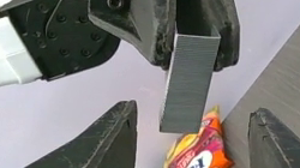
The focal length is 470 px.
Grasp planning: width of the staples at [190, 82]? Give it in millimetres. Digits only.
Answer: 12
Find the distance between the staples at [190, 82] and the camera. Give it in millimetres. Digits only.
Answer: 138
